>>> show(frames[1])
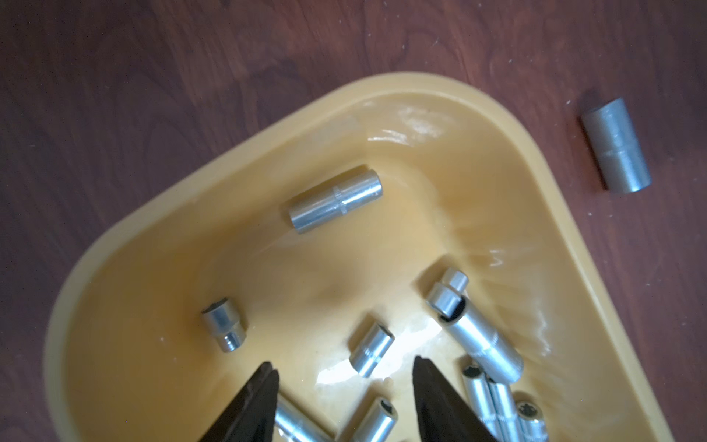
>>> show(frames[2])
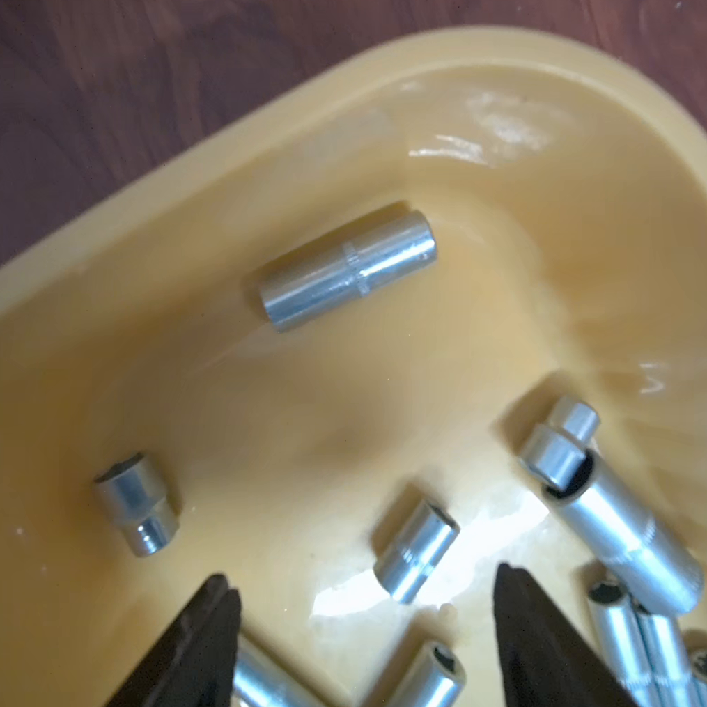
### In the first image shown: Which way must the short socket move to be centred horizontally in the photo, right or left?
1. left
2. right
2

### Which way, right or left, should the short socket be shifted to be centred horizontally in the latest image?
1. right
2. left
1

